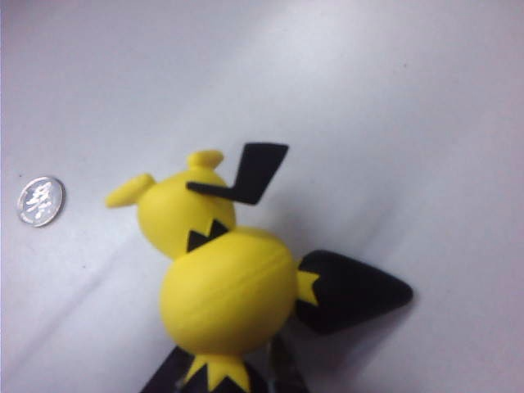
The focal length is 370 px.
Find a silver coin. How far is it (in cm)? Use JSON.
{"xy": [40, 201], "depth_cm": 13.3}
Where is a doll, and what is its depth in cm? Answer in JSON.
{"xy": [222, 279], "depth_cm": 7.8}
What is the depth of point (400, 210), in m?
0.105
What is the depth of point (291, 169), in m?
0.116
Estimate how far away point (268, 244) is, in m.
0.085
